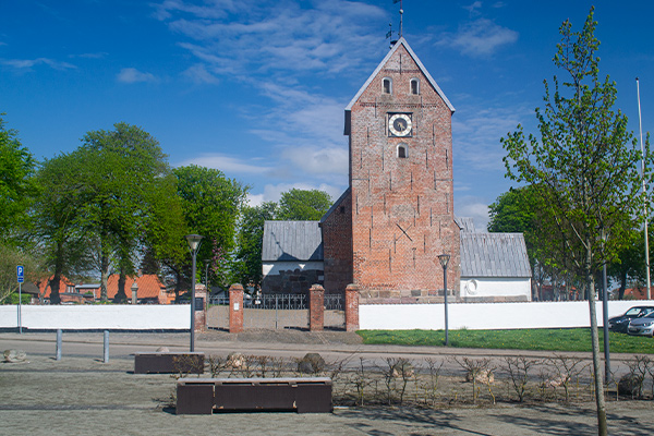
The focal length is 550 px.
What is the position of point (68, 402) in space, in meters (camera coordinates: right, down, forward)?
(-4.91, 3.51, 10.39)

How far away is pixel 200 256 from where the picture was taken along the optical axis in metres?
49.8

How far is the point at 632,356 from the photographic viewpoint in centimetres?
1881

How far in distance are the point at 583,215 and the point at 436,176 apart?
24170 millimetres

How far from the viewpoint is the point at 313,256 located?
1549 inches

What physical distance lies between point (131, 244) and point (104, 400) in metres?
32.7

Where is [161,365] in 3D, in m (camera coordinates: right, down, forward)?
(-4.26, 3.81, 14.12)

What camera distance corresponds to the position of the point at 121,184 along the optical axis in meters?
39.8

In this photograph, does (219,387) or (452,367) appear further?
(452,367)

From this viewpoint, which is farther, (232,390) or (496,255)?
(496,255)

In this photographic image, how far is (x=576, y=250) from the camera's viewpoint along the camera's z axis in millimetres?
8508

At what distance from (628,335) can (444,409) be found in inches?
716

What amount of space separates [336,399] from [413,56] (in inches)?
1017

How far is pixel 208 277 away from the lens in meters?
51.8

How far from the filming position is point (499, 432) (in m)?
8.45

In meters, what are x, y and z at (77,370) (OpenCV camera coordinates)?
(-6.69, 4.08, 14.70)

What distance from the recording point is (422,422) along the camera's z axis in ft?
30.0

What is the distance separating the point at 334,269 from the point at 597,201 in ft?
89.3

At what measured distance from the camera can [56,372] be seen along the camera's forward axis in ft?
46.6

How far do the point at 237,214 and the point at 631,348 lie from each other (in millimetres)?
39345

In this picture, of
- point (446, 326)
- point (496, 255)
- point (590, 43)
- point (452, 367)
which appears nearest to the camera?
point (590, 43)

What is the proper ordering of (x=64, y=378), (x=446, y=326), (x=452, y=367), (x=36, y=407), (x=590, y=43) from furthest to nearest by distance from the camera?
(x=446, y=326) > (x=452, y=367) > (x=64, y=378) > (x=36, y=407) > (x=590, y=43)
